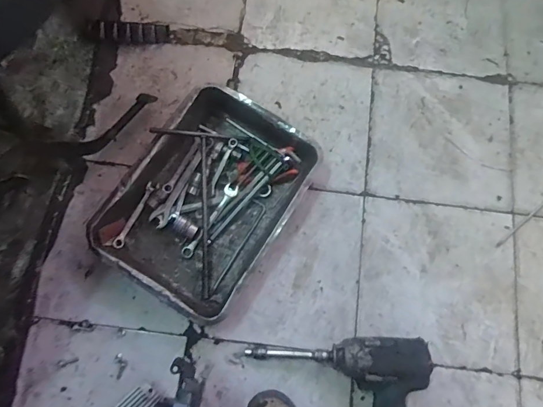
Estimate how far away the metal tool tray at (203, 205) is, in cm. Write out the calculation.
Edges: (263, 107), (143, 287)
Physical size: about 40.6 cm
Size in pixels = sqrt((263 - 143)^2 + (287 - 107)^2) = 216 px
Focal length: about 380 px
Depth = focal length * physical size / size in pixels = 380 * 40.6 / 216 = 71.4 cm
